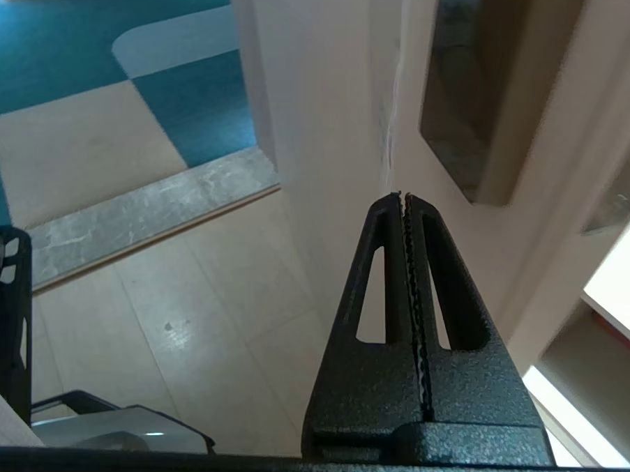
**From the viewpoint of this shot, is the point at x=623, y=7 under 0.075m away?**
Nope.

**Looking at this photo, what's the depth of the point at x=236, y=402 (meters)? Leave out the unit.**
1.049

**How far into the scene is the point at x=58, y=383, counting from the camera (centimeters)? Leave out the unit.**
111.5

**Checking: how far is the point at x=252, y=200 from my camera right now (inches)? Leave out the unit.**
57.2

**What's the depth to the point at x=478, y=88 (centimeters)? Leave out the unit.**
19.6

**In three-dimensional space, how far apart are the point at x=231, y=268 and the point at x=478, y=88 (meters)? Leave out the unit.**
1.149

